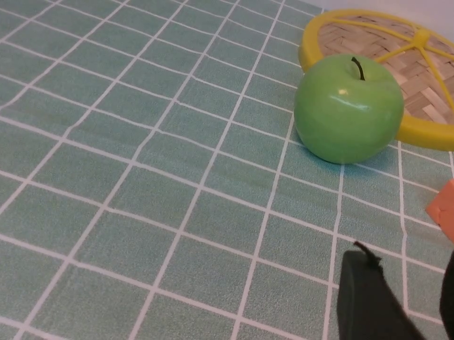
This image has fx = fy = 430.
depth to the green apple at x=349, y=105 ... 29.4 centimeters.
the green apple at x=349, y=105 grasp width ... 7.8 centimeters.
